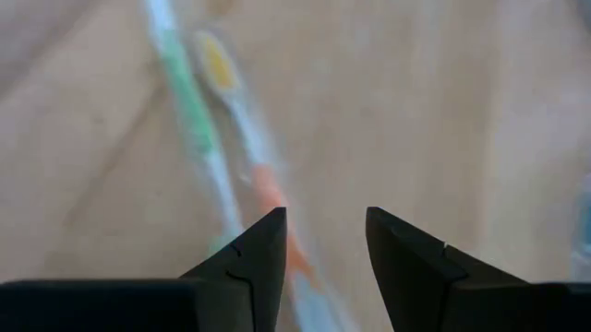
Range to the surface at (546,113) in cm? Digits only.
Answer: 24.5
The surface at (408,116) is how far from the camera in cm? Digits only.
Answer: 18.8
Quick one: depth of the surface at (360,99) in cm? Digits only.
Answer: 17.8
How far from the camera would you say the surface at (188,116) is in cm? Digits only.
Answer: 13.7
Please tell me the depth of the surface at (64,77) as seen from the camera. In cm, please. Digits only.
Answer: 12.4
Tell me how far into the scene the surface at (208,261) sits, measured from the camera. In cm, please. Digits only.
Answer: 6.6
